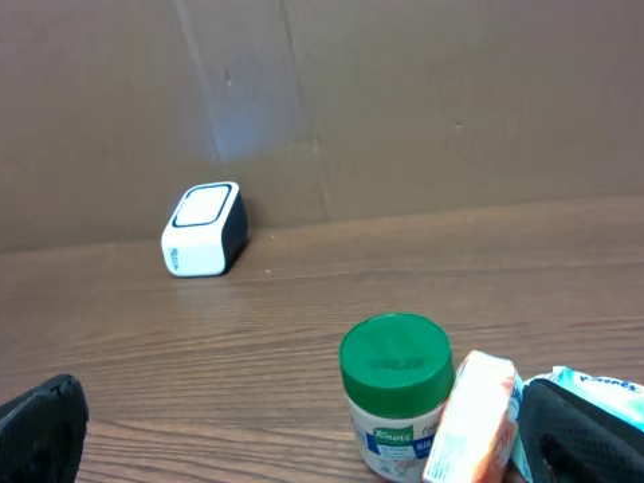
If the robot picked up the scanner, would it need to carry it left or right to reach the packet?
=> right
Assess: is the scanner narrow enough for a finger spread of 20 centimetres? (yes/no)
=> yes
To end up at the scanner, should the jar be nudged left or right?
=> left
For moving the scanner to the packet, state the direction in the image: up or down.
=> down
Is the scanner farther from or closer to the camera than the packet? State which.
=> farther
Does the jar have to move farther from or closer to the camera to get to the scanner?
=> farther
